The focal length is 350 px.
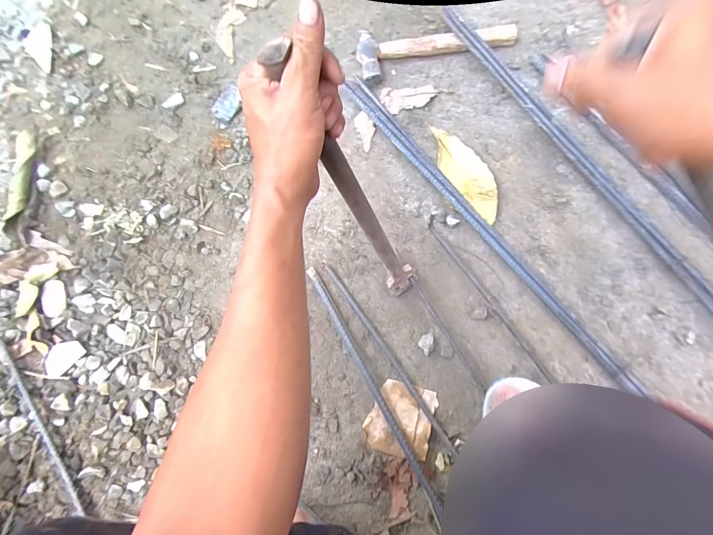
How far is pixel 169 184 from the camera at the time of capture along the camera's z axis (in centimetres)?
61.3

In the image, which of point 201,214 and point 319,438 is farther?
point 201,214

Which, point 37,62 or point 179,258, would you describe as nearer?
point 179,258

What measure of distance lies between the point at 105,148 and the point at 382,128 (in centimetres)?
50.1

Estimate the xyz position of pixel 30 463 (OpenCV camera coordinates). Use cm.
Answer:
(-46.6, 28.1, 47.0)

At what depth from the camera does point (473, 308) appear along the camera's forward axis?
58.3 centimetres

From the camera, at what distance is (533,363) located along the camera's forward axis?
563mm

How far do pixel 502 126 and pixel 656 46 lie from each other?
494 millimetres

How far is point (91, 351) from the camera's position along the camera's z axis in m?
0.523

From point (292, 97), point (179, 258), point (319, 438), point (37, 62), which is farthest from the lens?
point (37, 62)

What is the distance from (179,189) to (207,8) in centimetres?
40.9

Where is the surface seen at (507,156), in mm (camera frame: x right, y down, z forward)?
(268, -197, 643)

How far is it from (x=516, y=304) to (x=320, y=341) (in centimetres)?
32.6

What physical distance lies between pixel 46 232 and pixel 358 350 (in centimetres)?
54.9

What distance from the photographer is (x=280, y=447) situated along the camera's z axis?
0.213 meters

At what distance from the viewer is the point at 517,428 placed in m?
0.249

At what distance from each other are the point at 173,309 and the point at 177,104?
40.0 centimetres

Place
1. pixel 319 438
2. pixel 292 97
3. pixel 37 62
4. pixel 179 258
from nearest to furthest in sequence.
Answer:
1. pixel 292 97
2. pixel 319 438
3. pixel 179 258
4. pixel 37 62

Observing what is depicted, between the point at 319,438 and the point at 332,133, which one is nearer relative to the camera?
the point at 332,133

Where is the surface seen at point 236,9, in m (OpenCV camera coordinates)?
(-0.248, -0.531, 0.714)

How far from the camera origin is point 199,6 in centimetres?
71.5

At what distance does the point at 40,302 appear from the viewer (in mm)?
513

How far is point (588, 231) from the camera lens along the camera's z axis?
24.29 inches
